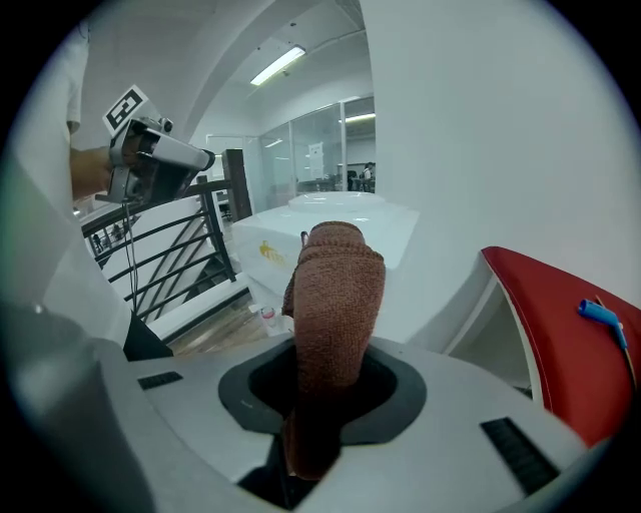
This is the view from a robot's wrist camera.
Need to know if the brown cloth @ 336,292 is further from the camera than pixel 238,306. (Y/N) N
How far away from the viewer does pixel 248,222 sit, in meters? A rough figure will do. Somewhere near 0.22 m.
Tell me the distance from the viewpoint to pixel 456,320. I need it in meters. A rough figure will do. Looks like 0.45 m.
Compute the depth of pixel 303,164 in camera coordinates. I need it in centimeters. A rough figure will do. Approximately 287 cm.
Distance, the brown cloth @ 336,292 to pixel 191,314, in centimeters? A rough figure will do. About 154 cm.
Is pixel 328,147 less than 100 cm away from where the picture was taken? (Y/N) N
